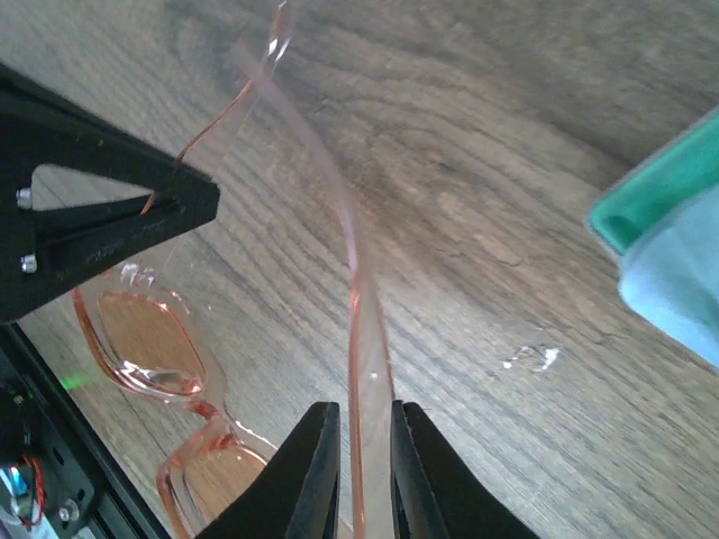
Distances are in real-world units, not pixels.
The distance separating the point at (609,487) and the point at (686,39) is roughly 17.5cm.
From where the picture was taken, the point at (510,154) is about 18.7cm away.
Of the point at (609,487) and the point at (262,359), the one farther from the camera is the point at (262,359).
